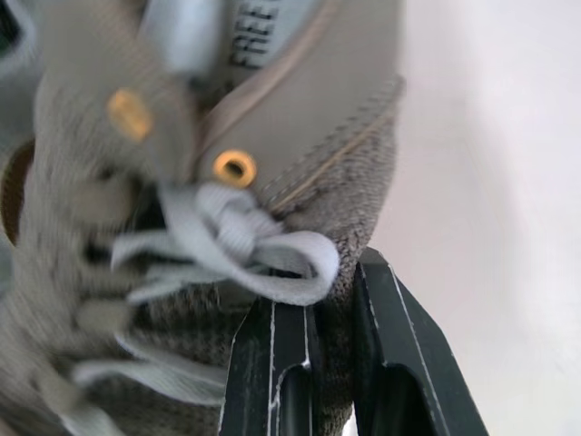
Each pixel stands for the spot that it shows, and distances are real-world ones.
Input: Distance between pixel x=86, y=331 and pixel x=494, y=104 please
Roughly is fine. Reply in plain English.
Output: I'd say 7 in.
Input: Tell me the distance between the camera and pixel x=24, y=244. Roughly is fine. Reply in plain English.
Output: It's roughly 3 in from the lens.
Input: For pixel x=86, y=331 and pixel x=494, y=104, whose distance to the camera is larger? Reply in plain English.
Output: Pixel x=494, y=104 lies farther out.
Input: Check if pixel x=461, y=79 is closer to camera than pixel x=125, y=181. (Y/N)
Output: N
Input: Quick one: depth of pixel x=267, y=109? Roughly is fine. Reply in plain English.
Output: The depth is 3 in.
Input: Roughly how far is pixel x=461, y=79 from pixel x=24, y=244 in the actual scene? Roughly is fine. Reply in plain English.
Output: It's about 7 in.
